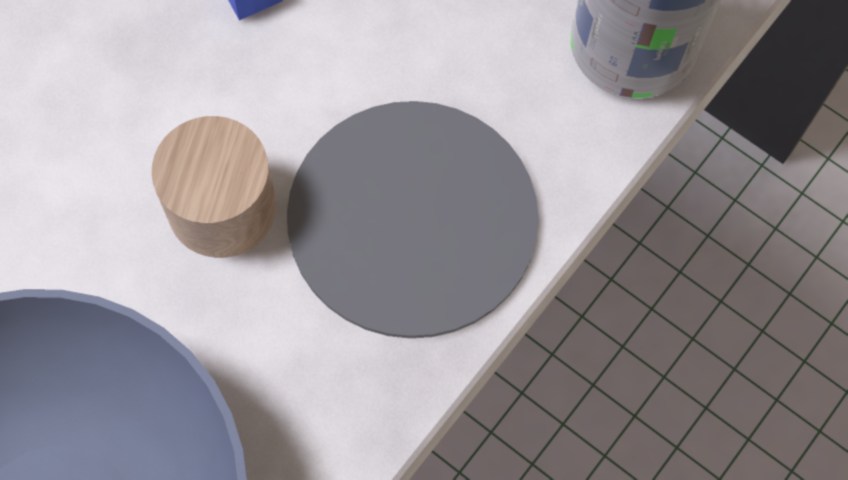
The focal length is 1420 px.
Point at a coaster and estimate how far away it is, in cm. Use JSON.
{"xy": [412, 219], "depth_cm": 56.2}
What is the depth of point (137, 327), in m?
0.497
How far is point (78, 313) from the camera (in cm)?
50.3
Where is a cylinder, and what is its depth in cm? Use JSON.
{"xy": [215, 186], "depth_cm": 52.8}
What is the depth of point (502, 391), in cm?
142.3
